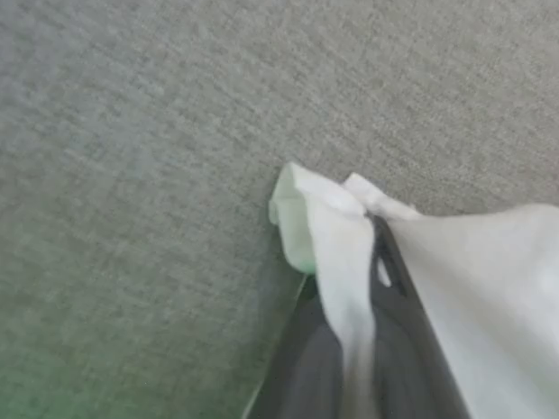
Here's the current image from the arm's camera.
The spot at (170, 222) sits 8.3 centimeters from the camera.
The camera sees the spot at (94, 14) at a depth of 8.3 centimeters.
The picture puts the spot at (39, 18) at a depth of 8.1 centimeters.
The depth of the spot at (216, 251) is 8.5 centimeters.
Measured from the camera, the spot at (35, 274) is 7.7 centimeters away.
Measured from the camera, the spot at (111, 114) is 8.2 centimeters away.
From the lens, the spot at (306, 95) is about 9.2 centimeters away.
